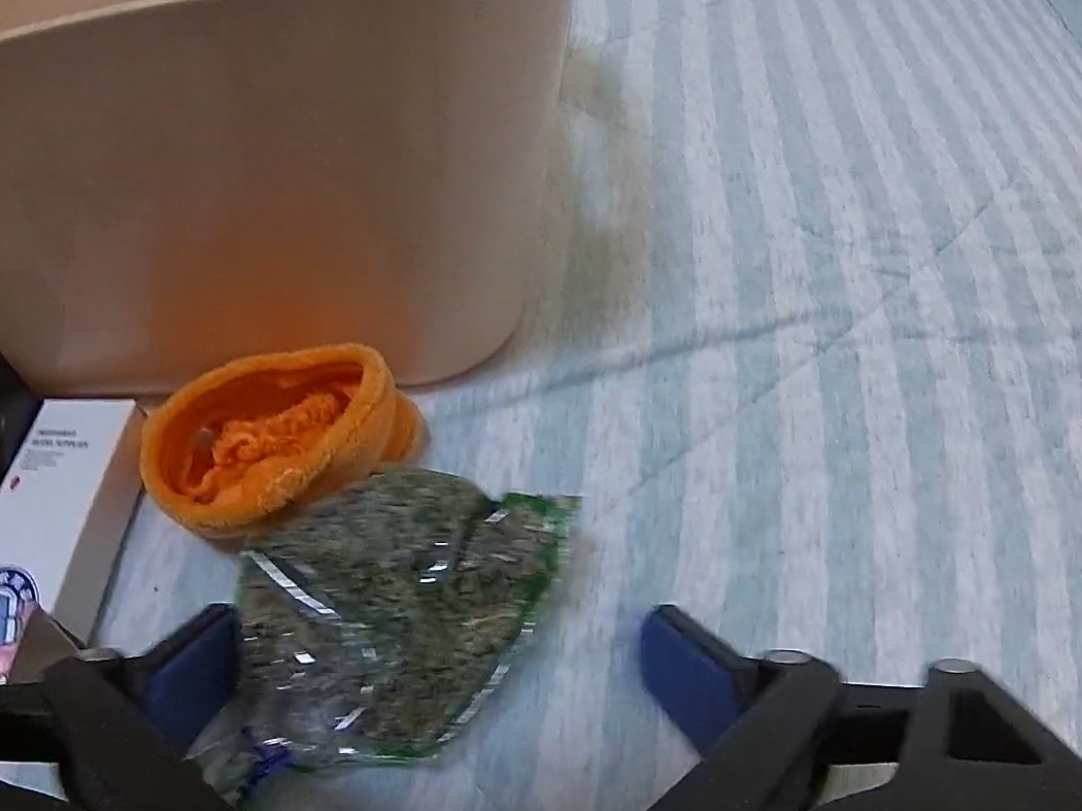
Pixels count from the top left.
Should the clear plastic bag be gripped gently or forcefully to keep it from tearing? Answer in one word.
Gently
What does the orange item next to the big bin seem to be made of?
It seems to be made of a soft, fuzzy fabric.
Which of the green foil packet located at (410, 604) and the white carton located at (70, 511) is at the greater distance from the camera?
the white carton
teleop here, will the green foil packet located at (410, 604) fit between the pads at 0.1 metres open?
yep
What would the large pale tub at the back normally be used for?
Holding or storing things
